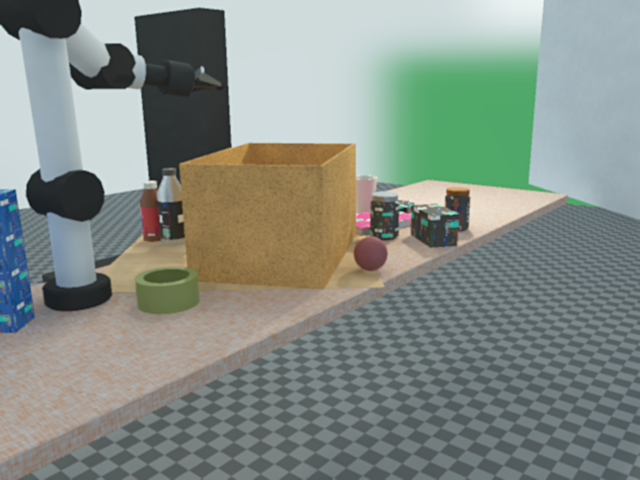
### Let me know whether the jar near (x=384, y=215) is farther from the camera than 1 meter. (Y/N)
Y.

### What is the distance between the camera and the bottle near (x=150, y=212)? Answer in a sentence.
It's about 1.36 meters away.

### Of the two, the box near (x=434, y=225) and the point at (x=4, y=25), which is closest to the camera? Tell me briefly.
The point at (x=4, y=25), it seems.

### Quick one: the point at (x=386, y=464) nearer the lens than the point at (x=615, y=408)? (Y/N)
Y.

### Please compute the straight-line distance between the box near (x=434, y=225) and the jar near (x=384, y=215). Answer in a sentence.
It's about 0.12 meters.

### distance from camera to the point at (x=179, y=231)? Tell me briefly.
Maybe 1.34 meters.

